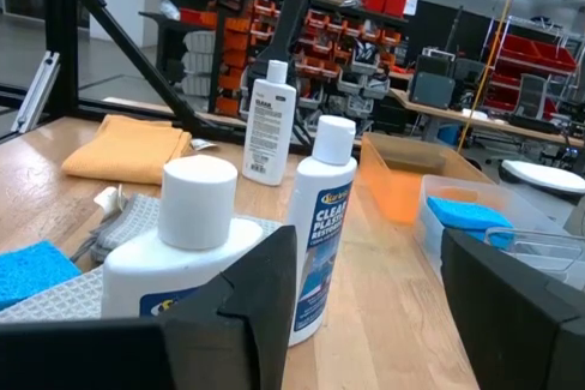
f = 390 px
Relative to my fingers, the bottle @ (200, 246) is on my left.
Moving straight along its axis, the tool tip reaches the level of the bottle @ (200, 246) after 1.2 in.
